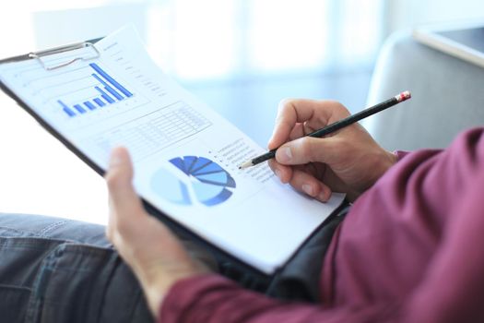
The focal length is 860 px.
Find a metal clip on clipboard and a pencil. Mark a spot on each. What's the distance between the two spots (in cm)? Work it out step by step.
Metal clip on clipboard: pixel (64, 50), depth ≈ 80.8 cm
Pencil: pixel (336, 125), depth ≈ 84.6 cm
Difference in the image plane ≈ 27.0 cm
Depth difference = 84.6 − 80.8 = 3.8 cm
Distance = √(difference in the image plane² + depth difference²) = √(27.0² + 3.8²) = 27.3 cm
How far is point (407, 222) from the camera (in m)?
0.66
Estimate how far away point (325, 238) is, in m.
0.76
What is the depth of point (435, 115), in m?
1.06
